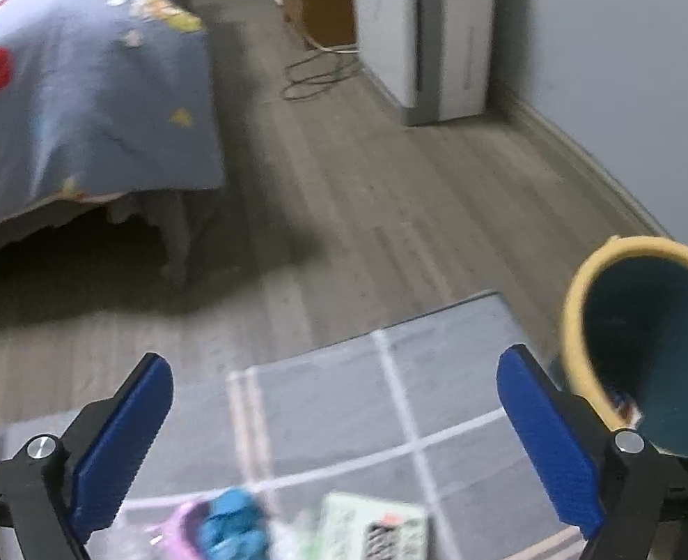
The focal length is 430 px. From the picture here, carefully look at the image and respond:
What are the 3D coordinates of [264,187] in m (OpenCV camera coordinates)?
(-0.172, -0.196, 0.894)

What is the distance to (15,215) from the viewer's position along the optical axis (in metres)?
0.575

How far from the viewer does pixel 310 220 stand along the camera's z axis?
82.1 centimetres

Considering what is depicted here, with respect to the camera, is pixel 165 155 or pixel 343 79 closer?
pixel 165 155

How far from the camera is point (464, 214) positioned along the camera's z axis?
80.3cm

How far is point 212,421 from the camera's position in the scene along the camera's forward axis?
0.335 metres

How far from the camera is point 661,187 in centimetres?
61.1

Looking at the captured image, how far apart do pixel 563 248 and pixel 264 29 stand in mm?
1587

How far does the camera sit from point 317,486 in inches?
11.79

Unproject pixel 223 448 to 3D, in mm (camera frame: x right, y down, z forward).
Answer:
(-96, 139, 320)

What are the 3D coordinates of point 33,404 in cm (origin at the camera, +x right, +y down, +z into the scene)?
(-52.9, 23.0, 57.4)

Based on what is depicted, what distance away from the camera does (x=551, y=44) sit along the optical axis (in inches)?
29.69

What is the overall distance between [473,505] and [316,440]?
0.133 m

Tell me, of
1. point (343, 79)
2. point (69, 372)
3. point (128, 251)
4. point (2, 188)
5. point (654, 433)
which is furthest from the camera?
point (343, 79)

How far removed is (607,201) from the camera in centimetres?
75.9

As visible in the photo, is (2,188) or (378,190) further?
(378,190)

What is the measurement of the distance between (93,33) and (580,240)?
2.960ft

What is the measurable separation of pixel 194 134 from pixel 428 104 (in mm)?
628

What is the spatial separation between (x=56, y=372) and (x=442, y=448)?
25.72 inches

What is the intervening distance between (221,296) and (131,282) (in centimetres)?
19.5

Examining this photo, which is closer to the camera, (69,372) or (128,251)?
(69,372)

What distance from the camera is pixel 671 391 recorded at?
0.427 metres

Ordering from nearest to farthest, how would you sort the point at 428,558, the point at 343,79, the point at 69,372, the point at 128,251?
the point at 428,558 → the point at 69,372 → the point at 128,251 → the point at 343,79
